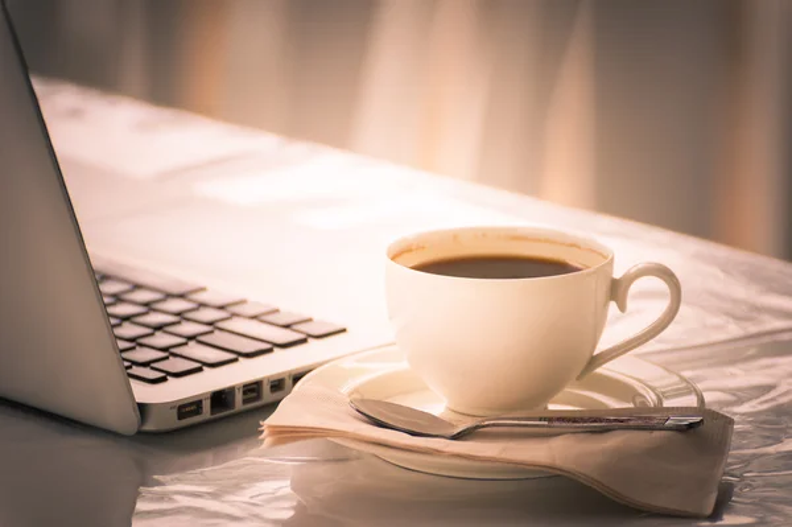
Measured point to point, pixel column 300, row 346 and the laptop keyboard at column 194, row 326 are 4.8 cm apart.
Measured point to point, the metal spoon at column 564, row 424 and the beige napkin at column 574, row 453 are 2.7 cm apart.
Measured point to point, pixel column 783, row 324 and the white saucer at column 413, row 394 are 21.6 cm apart.
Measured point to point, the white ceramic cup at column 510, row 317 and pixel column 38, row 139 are 18.3 cm apart.
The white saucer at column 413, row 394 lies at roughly 78.1 cm from the camera.
